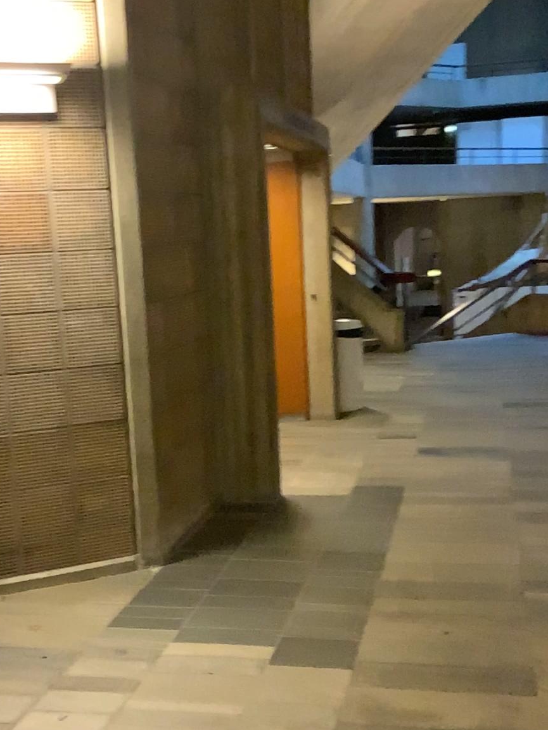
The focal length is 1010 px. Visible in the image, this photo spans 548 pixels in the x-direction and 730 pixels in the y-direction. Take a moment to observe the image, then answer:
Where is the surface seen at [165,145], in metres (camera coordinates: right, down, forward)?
(-0.52, -1.05, 4.88)

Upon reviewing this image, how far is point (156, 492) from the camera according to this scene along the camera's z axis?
15.5 feet

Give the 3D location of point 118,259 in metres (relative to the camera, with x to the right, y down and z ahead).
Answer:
(-0.68, -0.45, 4.38)

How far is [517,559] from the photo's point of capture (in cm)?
444

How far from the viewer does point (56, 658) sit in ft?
11.8

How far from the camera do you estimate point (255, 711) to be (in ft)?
10.3

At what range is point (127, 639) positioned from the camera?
3.74 meters

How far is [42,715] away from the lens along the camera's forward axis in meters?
3.17

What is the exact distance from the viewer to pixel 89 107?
427cm

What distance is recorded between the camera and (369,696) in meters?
3.22

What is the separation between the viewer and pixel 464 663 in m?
3.43

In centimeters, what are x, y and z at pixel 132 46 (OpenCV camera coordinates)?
(-63, -142, 453)
